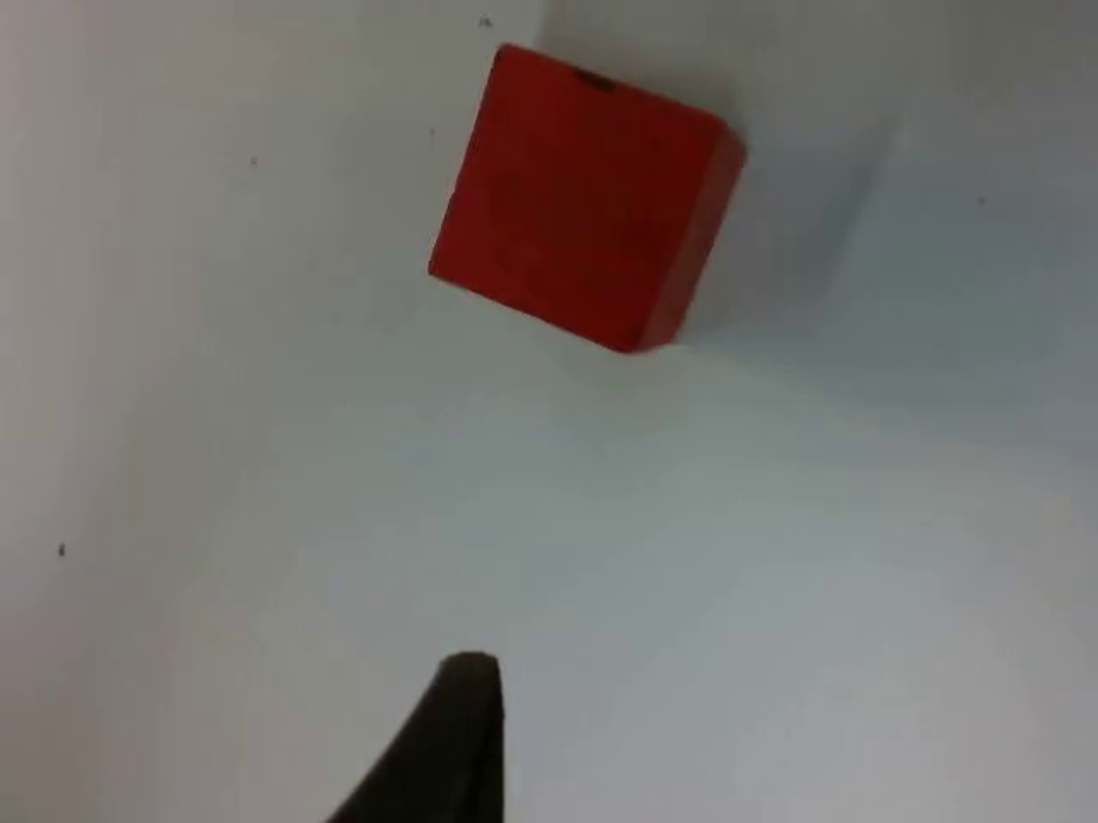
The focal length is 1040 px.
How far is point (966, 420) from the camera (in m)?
0.241
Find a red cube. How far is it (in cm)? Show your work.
Location: (596, 184)
Opposite edges: (546, 320), (628, 86)
Apparent size = sqrt((628 - 546)^2 + (320 - 86)^2) = 248 px
True size: about 4.9 cm
Depth = focal length * true size / apparent size = 1040 * 4.9 / 248 = 20.5 cm
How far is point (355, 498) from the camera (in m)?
0.286
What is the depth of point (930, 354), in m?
0.242
